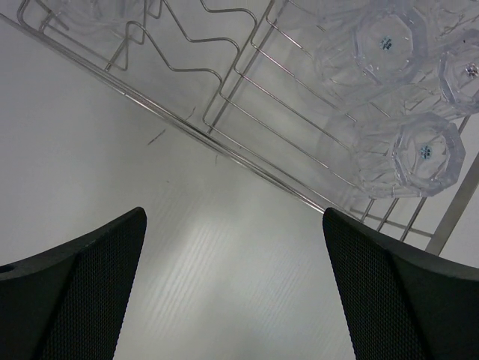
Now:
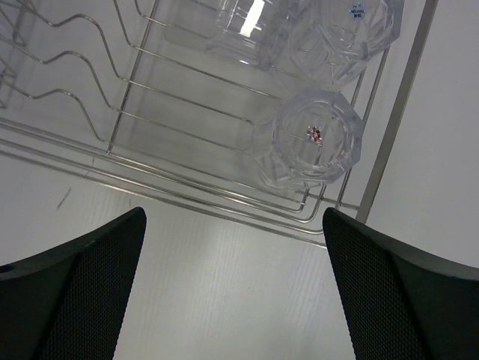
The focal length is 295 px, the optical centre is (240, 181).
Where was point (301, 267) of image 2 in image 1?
hidden
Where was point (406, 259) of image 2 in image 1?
on the gripper
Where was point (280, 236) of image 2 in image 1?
hidden
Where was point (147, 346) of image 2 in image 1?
[194, 299]
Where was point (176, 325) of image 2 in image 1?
[226, 285]
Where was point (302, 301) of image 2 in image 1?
hidden
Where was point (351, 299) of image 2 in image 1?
on the gripper
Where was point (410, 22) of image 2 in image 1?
out of view
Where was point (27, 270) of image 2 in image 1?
on the gripper
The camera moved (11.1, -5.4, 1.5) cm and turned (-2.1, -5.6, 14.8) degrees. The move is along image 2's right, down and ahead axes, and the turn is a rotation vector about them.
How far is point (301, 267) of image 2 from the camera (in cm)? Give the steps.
In image 1: hidden, so can't triangulate
Estimated depth ≈ 31.7 cm
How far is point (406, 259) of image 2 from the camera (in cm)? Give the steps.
In image 1: it moves with the camera, so can't triangulate
Estimated depth ≈ 8.5 cm
